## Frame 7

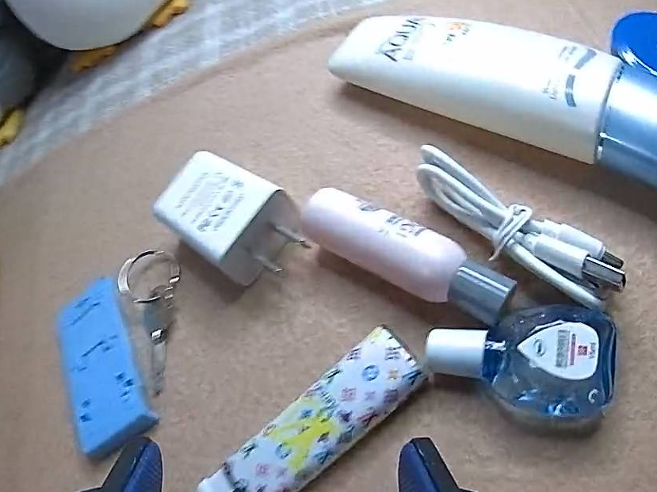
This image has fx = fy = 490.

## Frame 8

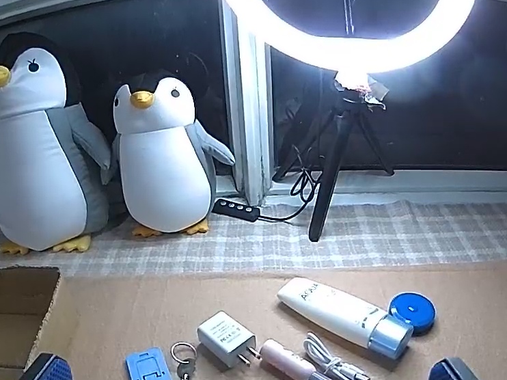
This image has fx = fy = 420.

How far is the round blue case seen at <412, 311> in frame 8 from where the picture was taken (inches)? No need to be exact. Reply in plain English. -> From the lens, the round blue case seen at <412, 311> in frame 8 is about 16 inches away.
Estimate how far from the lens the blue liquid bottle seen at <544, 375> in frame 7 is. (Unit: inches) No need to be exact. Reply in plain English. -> The camera sees the blue liquid bottle seen at <544, 375> in frame 7 at a depth of 5 inches.
